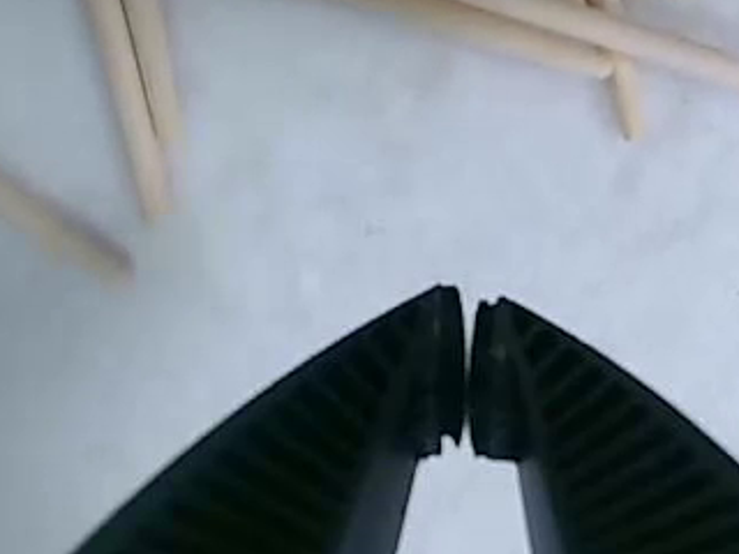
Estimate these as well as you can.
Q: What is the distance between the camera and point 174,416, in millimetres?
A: 194 millimetres
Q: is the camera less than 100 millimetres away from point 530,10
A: nope
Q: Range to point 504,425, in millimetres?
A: 123 millimetres
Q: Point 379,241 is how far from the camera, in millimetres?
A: 183 millimetres
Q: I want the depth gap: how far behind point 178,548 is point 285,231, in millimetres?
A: 87 millimetres
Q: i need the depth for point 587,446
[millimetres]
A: 106 millimetres
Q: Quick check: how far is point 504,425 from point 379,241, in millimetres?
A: 66 millimetres
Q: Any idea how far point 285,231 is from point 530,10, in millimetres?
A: 56 millimetres
